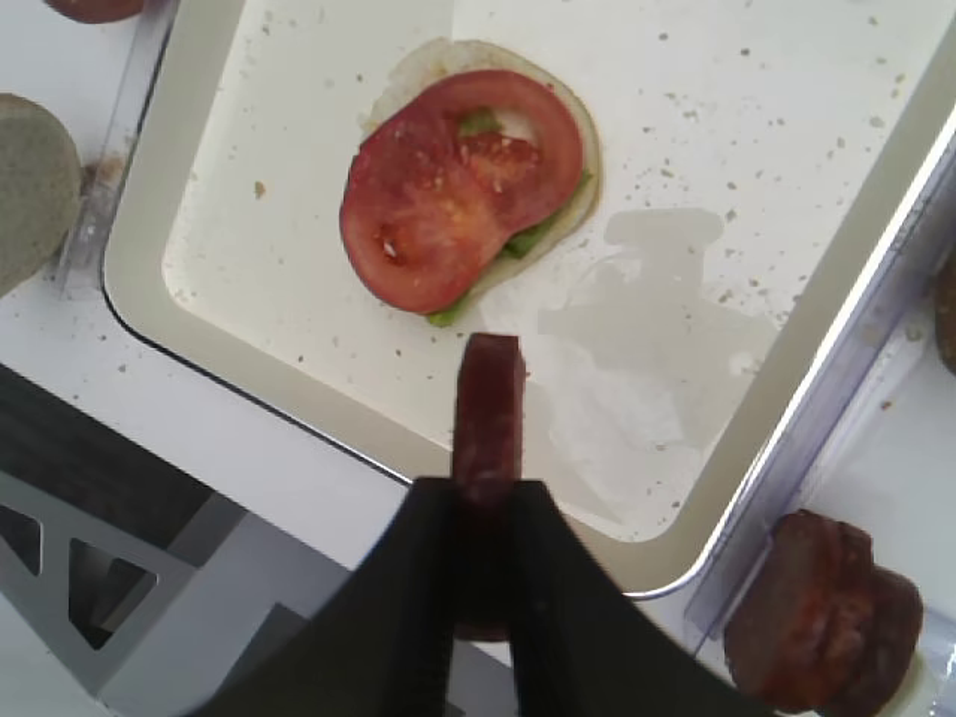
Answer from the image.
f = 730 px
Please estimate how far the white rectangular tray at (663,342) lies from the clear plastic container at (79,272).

22.9 centimeters.

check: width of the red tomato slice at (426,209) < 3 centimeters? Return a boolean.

False

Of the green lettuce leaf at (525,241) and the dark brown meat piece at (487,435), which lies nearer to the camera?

The dark brown meat piece.

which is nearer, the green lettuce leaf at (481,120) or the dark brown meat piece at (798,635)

The dark brown meat piece.

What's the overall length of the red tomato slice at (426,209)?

9.0 centimeters.

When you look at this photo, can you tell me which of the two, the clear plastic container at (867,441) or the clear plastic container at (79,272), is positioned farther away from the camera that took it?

The clear plastic container at (79,272).

